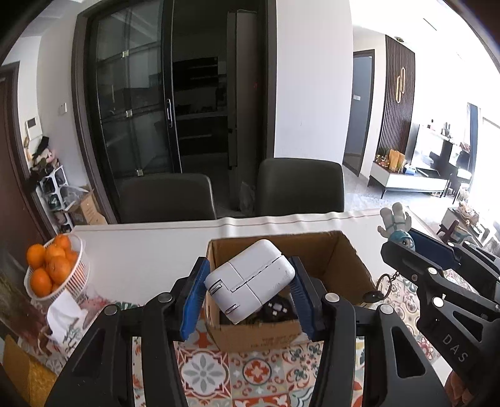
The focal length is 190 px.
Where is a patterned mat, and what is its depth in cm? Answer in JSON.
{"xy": [250, 372], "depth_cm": 24.5}
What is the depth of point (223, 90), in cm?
266.0
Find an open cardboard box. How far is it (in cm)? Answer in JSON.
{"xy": [349, 260], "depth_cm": 28.7}
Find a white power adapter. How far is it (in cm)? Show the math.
Location: (250, 278)
Endpoints: (234, 256), (266, 302)
Apparent size = √((266 - 234)² + (302 - 256)²) = 56 px
True size ≈ 2.8 cm
Depth = focal length · true size / apparent size = 190 · 2.8 / 56 = 9.5 cm
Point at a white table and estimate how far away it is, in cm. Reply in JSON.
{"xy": [150, 250], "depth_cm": 48.3}
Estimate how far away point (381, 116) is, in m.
1.91
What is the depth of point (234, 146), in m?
1.53
